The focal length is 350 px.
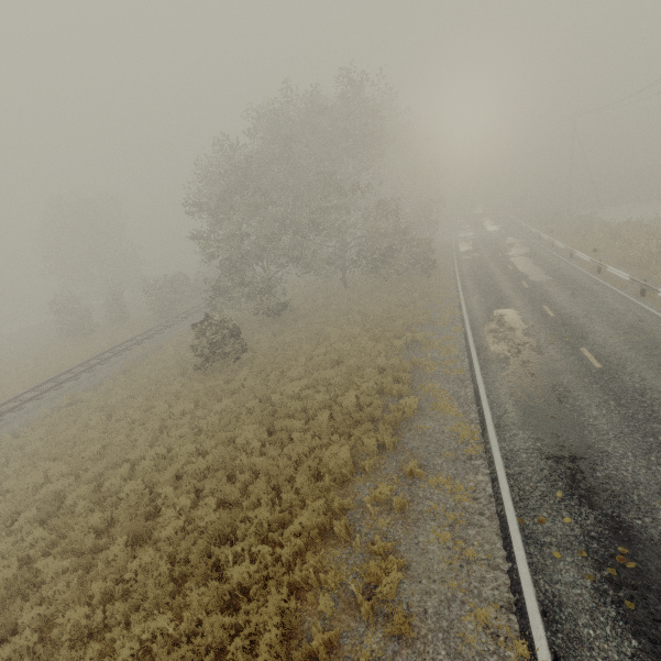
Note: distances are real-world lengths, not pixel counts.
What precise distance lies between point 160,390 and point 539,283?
21.9 metres

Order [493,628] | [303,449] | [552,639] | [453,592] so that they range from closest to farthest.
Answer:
[552,639], [493,628], [453,592], [303,449]

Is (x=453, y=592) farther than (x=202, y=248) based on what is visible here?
No

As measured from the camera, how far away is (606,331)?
1357 cm

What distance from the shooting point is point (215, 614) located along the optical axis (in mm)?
6632

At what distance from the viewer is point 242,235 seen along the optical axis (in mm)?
21094

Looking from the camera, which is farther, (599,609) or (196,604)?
(196,604)

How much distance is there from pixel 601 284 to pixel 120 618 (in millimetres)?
23535

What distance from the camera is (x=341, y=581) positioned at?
22.8ft

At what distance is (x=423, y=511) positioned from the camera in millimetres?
8011

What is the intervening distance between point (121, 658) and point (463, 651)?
571cm

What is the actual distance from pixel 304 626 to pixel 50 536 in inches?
300

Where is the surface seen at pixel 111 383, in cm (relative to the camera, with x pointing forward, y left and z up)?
(1955, 1211, -290)

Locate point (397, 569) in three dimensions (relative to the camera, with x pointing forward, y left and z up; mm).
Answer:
(6716, -1262, -4483)

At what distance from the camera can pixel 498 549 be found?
6.85 meters

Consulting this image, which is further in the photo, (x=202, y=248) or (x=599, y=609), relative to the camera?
(x=202, y=248)

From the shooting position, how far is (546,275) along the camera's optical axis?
21958 millimetres

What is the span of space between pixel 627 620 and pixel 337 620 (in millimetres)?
4470

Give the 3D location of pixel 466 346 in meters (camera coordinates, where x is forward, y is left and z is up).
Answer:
(15.22, -5.89, -0.70)

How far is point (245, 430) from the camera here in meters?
12.3

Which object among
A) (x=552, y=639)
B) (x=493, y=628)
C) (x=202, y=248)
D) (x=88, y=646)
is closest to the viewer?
(x=552, y=639)
